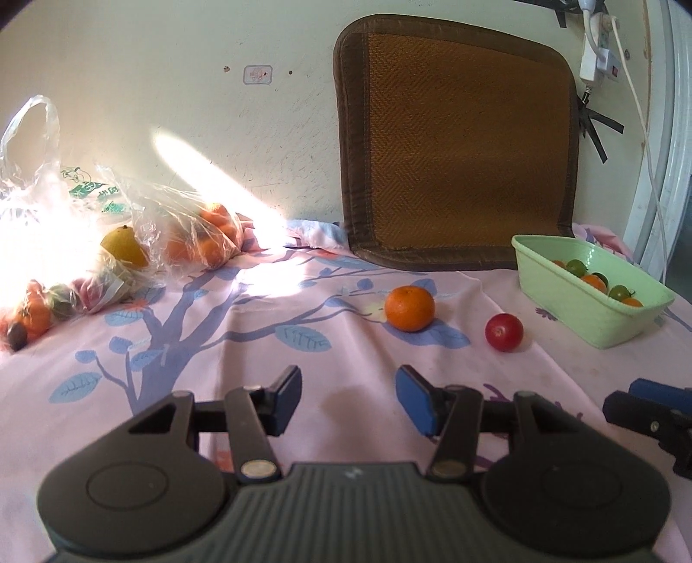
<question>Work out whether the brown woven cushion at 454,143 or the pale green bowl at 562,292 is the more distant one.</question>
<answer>brown woven cushion</answer>
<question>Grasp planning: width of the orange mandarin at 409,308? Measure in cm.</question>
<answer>4</answer>
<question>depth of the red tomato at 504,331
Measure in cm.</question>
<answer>21</answer>
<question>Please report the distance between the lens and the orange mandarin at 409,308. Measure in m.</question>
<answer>0.23</answer>
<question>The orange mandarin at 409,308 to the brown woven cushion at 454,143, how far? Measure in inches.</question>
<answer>10</answer>
